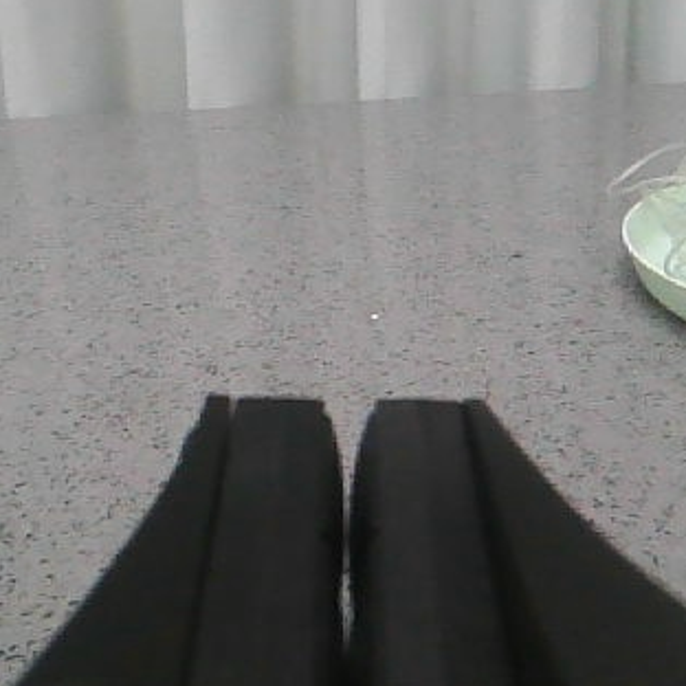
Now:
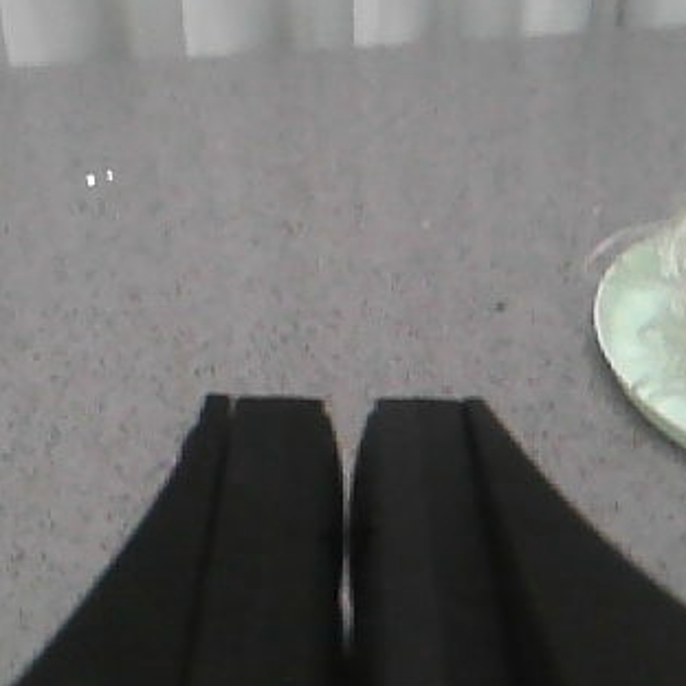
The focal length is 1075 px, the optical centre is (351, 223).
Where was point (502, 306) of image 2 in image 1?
[519, 251]
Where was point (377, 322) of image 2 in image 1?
[380, 264]
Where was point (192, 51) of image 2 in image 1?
[194, 106]
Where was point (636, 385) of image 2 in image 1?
[674, 279]
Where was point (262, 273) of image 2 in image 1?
[256, 235]
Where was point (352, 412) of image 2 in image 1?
[351, 327]
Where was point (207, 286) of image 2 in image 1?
[195, 245]
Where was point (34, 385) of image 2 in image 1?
out of view
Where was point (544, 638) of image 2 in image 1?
on the gripper
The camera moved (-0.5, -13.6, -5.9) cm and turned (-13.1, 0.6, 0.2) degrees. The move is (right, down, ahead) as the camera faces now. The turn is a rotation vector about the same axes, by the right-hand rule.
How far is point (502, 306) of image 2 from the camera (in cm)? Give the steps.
In image 1: (519, 251)
Lens distortion: small
With the camera's turn undone = (519, 251) rotated by (13.1, -0.6, -0.2) degrees = (510, 2)
Shift in y = 2 - 306 = -304 px
Pixels from centre = 2 - 223 = -221 px
Depth = (focal length * move down - pixels from centre * move ahead) / shift = (1075 * (-13.6) - (-221) * (-5.9)) / (-304) = (-14620 - 1303.9) / (-304) = -15923.9 / (-304) = 52.4 cm
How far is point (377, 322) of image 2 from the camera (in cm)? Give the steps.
In image 1: (380, 264)
Lens distortion: small
With the camera's turn undone = (380, 264) rotated by (13.1, -0.6, -0.2) degrees = (369, 16)
Shift in y = 16 - 322 = -306 px
Pixels from centre = 16 - 223 = -207 px
Depth = (focal length * move down - pixels from centre * move ahead) / shift = (1075 * (-13.6) - (-207) * (-5.9)) / (-306) = (-14620 - 1221.3) / (-306) = -15841.3 / (-306) = 51.8 cm
